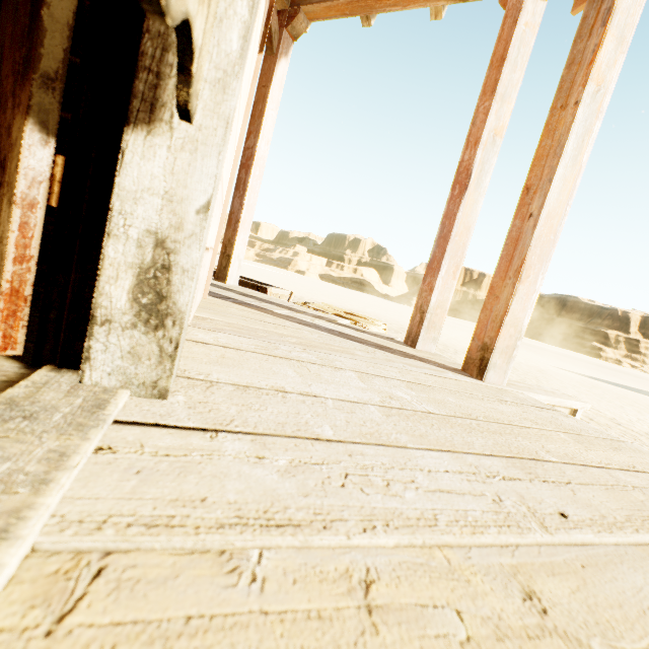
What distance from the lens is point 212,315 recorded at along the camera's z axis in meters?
1.53

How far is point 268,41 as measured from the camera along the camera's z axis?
3023 mm

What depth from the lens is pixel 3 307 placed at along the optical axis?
0.56 meters

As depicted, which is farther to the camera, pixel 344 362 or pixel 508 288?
pixel 508 288

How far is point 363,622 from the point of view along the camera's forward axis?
0.31 m

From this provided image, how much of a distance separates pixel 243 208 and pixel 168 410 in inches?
119

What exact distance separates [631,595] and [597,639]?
0.15 meters

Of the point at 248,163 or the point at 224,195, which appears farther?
the point at 248,163

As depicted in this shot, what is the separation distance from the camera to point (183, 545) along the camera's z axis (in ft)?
1.11

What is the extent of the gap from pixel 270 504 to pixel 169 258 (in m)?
0.43

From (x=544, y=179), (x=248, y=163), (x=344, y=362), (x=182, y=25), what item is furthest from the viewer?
(x=248, y=163)

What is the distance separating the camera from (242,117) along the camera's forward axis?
5.80 feet

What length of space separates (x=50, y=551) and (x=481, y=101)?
2992 mm

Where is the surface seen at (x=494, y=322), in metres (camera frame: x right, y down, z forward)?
(0.93, -0.01, 1.77)

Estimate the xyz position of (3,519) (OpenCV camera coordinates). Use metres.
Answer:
(-0.29, 0.18, 0.29)

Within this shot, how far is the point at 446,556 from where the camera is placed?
43cm

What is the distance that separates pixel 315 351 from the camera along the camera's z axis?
1.39m

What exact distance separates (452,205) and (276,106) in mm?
2112

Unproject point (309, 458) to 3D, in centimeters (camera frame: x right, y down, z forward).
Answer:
(-3, 23, 56)

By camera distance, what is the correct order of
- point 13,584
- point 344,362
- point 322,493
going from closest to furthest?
1. point 13,584
2. point 322,493
3. point 344,362

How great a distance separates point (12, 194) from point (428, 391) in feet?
4.08

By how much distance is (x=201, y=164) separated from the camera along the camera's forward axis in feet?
1.82
